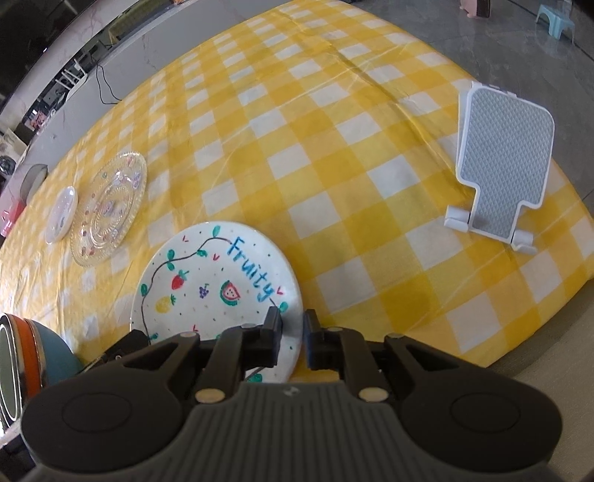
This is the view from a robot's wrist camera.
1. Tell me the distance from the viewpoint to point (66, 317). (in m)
Approximately 0.248 m
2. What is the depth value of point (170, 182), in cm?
Approximately 25.0 cm
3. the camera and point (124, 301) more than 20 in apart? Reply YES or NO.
NO
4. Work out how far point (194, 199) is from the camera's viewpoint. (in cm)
Approximately 23.1 cm
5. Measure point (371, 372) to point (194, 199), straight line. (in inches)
Approximately 8.3 in
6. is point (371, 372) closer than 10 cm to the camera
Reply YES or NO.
YES
